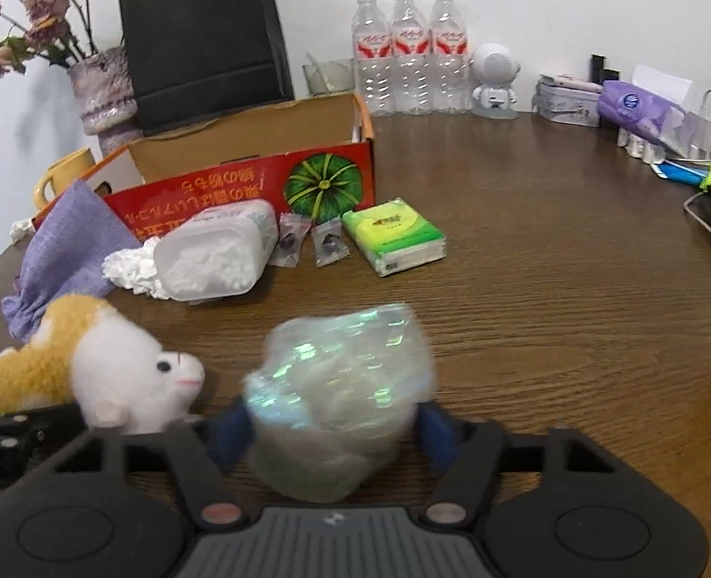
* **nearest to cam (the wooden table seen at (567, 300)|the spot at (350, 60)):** The wooden table seen at (567, 300).
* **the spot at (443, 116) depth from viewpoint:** 587 millimetres.
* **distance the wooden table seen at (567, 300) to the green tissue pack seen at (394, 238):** 119 millimetres.
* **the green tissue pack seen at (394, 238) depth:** 246 millimetres.
